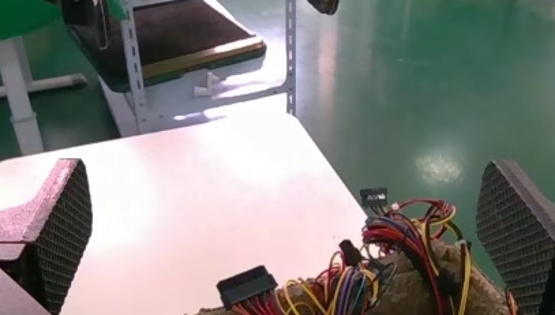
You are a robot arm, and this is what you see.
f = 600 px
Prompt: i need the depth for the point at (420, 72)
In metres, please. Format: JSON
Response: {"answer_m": 2.60}

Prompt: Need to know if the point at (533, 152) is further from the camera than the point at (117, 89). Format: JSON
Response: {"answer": true}

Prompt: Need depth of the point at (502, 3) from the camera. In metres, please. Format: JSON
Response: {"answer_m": 3.25}

